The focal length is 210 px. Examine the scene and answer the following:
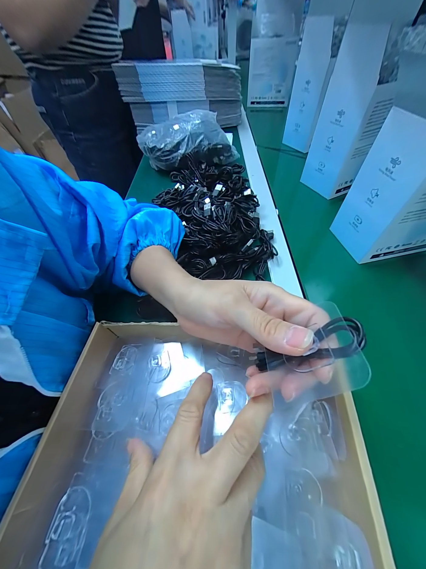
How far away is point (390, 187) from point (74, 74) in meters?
0.89

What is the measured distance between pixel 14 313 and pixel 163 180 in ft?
1.93

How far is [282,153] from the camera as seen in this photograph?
0.64 meters

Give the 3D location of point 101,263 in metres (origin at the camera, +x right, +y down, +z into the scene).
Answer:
(-0.141, -0.026, 0.261)

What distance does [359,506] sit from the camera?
146mm

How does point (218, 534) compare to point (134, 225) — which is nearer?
point (218, 534)

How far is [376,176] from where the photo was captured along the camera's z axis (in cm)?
28.2

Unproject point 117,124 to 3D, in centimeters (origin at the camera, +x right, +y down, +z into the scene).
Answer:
(-32.8, -55.1, 70.7)

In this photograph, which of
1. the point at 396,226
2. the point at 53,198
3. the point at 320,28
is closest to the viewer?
the point at 53,198

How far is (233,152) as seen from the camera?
530 millimetres

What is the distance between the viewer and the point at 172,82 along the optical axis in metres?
0.61

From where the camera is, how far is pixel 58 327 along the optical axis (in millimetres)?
185

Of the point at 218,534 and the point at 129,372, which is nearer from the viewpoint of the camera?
the point at 218,534

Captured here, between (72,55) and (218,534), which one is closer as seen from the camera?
(218,534)

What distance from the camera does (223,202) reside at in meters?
0.35

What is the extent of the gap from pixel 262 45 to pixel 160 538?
124.0 centimetres

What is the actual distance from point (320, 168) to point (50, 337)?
21.36 inches

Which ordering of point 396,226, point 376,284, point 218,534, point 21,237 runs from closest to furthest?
point 218,534
point 21,237
point 396,226
point 376,284

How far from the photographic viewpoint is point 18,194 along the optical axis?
0.507ft

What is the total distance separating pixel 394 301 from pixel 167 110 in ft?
2.67

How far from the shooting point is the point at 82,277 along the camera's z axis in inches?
9.10

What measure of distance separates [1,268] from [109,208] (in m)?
0.14

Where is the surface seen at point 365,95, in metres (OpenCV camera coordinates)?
(0.242, -0.299, 0.325)
